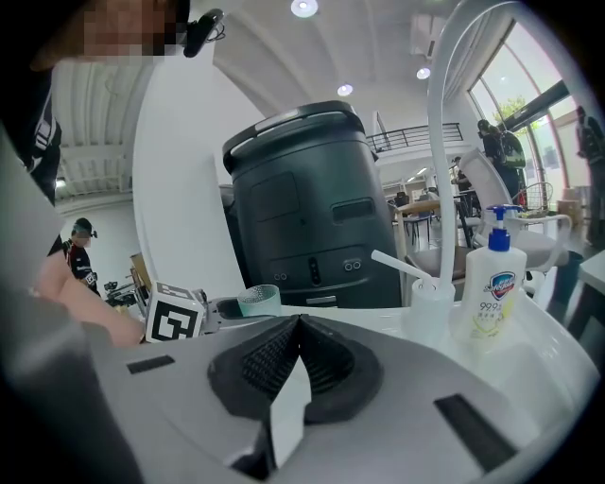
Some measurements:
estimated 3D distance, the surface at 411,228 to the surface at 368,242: 119.3 inches.
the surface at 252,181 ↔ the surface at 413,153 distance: 240.5 inches.
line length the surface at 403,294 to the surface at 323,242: 14.7 inches.
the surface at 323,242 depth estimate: 16.1 inches.
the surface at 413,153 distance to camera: 149.6 inches.
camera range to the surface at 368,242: 15.5 inches.
